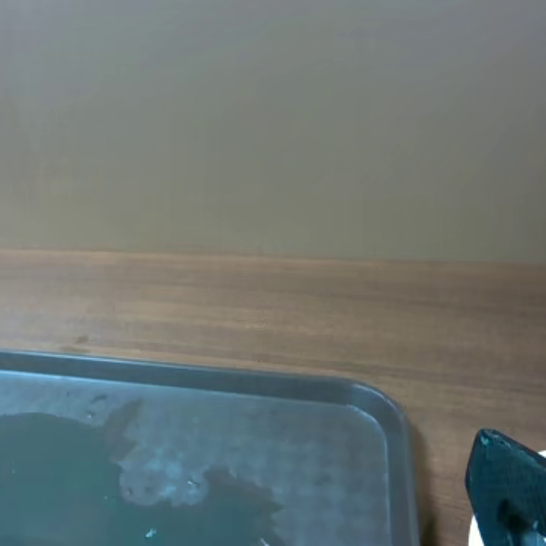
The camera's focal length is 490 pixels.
gap between jaw tips and the tray seen at (161, 454), in centimeters? No need to be exact. 27 cm
